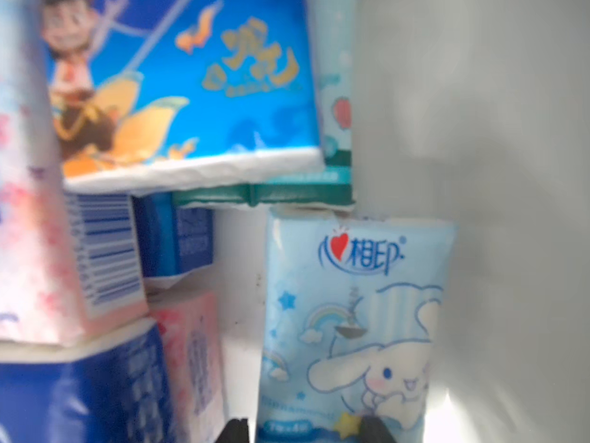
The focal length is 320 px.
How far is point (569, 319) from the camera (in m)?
0.106
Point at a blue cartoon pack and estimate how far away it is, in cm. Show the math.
Pixel: (356, 275)
Edge pixels: (265, 334), (432, 348)
Size in pixels = sqrt((432 - 265)^2 + (348 - 334)^2) = 168 px
Physical size ≈ 4.5 cm
Depth = focal length * physical size / size in pixels = 320 * 4.5 / 168 = 8.6 cm
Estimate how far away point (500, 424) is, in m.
0.115
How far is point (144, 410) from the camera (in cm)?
8.4
